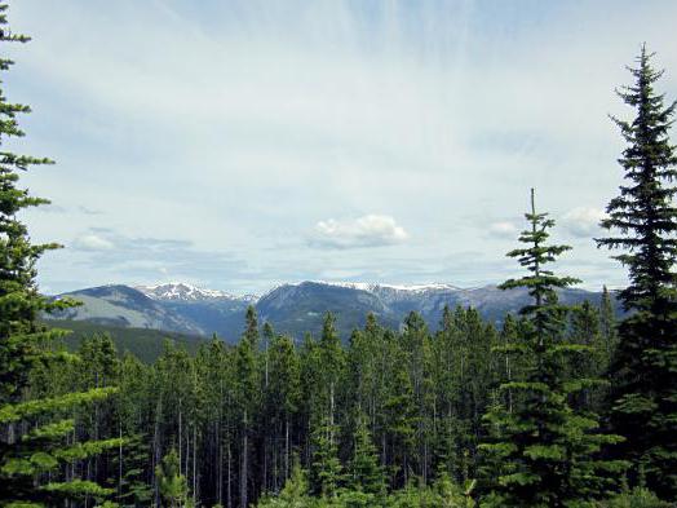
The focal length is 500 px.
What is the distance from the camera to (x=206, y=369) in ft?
219

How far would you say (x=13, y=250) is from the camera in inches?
412

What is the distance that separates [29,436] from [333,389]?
5274 centimetres

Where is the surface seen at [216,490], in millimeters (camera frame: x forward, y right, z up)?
(71530, -17996, -34739)

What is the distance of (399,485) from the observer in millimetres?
65074

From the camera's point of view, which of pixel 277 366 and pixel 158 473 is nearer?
pixel 158 473

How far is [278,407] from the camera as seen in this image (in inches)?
2459

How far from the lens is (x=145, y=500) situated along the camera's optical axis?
61699mm

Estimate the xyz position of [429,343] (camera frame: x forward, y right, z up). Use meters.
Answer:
(75.92, 13.49, -13.42)

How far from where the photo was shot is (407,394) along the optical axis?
2163 inches

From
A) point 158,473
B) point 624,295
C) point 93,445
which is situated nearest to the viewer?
point 93,445

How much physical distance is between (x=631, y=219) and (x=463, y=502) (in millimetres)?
16193

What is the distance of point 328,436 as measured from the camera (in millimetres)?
53809

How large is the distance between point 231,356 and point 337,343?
57.7ft

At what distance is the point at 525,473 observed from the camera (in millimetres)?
13717

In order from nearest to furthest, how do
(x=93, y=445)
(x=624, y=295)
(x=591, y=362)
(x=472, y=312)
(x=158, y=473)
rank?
(x=93, y=445)
(x=158, y=473)
(x=624, y=295)
(x=591, y=362)
(x=472, y=312)

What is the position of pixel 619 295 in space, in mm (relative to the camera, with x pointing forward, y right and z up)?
(21343, 11421, -1700)

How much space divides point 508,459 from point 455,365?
199 ft

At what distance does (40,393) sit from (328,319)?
1433 inches

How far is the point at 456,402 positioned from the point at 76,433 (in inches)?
2265

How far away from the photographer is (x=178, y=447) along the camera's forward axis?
6808cm

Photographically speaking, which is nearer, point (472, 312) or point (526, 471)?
point (526, 471)
